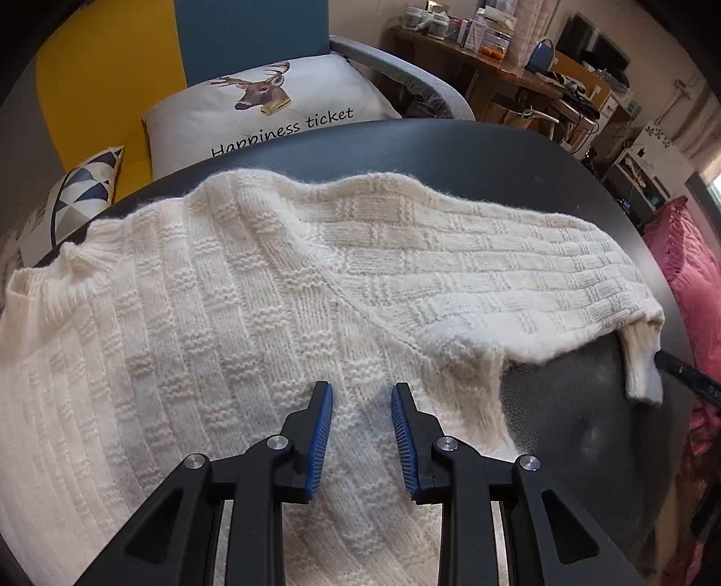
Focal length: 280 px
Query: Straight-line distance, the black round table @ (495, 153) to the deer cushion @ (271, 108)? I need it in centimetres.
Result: Close to 39.5 cm.
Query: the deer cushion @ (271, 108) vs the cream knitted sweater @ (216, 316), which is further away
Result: I'd go with the deer cushion.
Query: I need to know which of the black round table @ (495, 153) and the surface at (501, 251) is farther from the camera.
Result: That would be the black round table @ (495, 153).
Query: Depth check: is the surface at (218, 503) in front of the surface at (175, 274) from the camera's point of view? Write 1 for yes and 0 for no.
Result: 1
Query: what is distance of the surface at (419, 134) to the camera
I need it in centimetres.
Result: It's 23.9 cm away.
